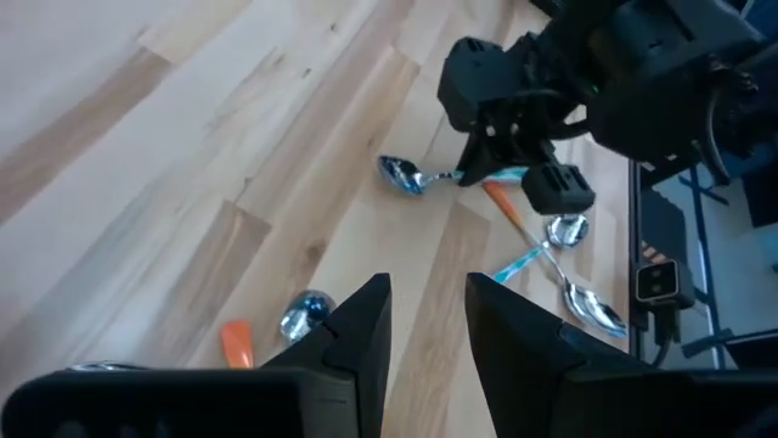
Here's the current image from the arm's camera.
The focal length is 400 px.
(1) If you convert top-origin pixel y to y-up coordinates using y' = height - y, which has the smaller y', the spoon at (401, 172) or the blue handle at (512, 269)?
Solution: the blue handle
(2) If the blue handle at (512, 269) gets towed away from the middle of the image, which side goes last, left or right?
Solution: left
